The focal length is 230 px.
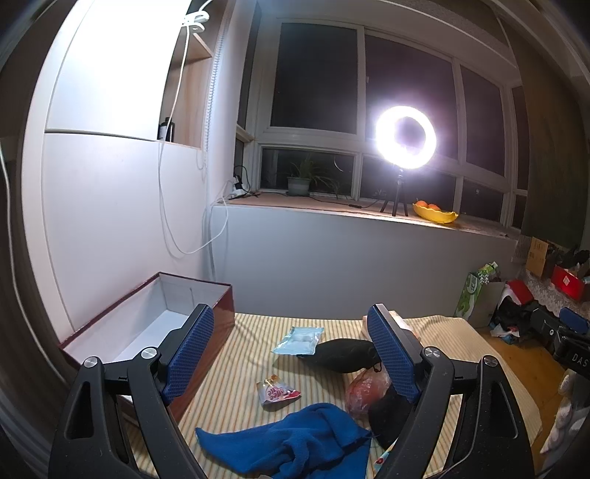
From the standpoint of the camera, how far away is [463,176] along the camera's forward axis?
1332mm

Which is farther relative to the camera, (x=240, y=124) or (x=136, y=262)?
(x=240, y=124)

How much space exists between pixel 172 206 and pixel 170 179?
72 mm

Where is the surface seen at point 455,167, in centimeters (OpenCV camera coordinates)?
(125.8, -59.7, 131.9)

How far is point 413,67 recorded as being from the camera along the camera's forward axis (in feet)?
3.687

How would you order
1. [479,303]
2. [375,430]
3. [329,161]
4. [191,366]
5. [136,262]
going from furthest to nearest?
[329,161] > [479,303] > [136,262] > [375,430] > [191,366]

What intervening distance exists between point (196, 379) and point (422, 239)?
831 millimetres

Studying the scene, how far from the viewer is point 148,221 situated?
0.438 metres

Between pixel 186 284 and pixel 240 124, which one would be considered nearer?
pixel 186 284

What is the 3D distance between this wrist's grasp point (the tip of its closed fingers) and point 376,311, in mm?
50

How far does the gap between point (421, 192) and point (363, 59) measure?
1.060m

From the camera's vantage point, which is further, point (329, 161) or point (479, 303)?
point (329, 161)

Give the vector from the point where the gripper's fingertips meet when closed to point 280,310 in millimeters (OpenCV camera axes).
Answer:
(-38, 218, 733)

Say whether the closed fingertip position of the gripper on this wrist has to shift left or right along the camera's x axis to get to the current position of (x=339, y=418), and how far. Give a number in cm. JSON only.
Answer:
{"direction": "right", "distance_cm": 6.3}

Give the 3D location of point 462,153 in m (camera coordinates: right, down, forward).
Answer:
(1.336, -0.718, 1.283)

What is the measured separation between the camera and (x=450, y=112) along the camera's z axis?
1.212m

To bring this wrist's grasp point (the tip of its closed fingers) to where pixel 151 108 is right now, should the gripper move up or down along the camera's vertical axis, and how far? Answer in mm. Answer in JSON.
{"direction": "up", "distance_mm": 331}

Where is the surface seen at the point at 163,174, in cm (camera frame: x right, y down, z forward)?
(-30.6, -17.2, 46.9)

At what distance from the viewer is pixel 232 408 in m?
0.258

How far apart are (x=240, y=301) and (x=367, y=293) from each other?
0.494 metres

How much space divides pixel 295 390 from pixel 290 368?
0.170 ft

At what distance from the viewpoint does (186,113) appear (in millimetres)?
642

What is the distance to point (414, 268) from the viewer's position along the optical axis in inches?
31.26

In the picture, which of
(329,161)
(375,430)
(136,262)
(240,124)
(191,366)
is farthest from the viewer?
(329,161)

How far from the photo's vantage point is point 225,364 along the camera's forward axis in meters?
0.344

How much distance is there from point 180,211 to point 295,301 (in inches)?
20.60

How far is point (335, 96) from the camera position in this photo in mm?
1254
